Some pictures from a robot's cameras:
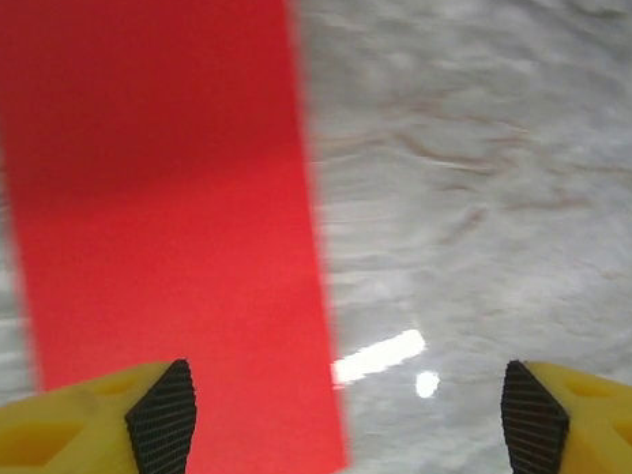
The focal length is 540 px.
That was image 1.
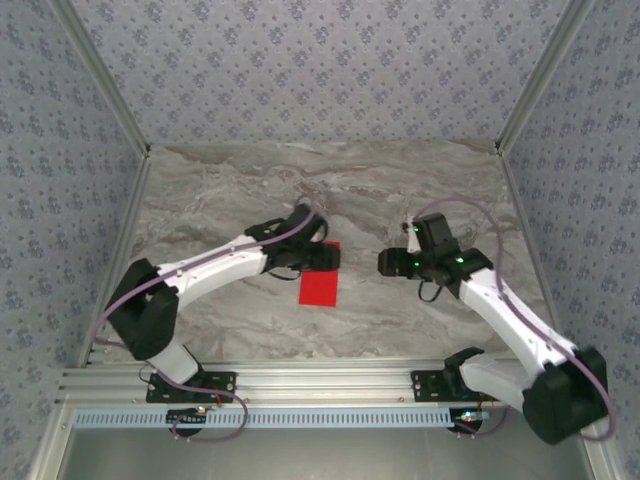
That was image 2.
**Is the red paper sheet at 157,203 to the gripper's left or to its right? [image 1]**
left

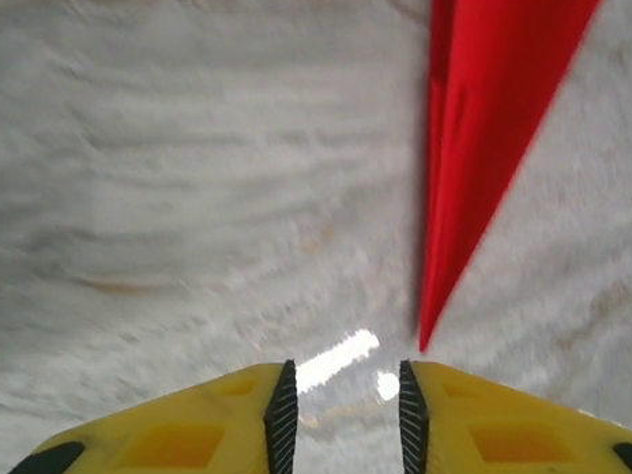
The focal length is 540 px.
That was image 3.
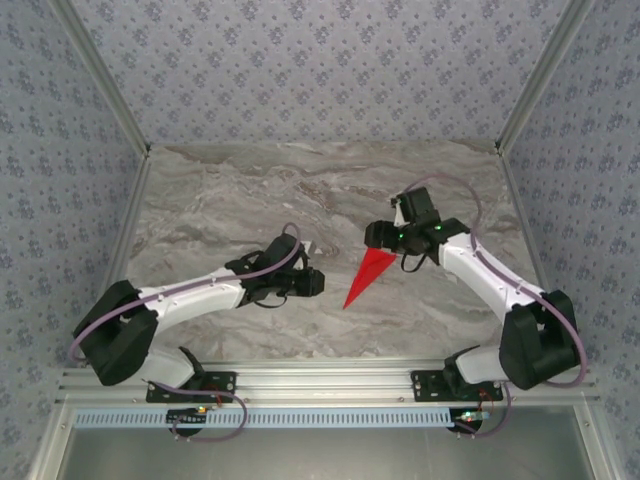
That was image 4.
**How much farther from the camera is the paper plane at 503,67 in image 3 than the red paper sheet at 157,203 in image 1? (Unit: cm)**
2.8 cm

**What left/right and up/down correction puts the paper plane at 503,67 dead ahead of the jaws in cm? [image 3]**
5.9 cm right; 2.6 cm up

